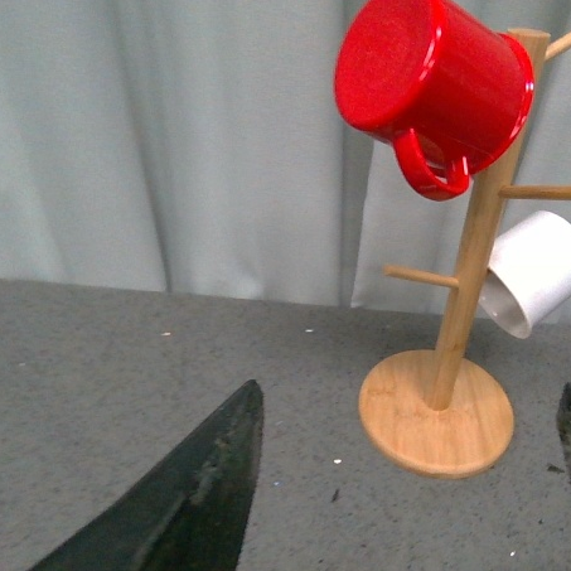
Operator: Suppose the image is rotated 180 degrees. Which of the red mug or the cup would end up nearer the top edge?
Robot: the cup
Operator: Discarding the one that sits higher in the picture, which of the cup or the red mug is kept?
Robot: the cup
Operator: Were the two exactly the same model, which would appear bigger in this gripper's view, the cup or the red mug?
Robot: the red mug
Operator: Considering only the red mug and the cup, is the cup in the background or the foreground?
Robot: the background
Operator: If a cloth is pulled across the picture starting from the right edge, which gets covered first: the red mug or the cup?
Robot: the cup
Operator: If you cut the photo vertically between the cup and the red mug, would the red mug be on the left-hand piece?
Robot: yes
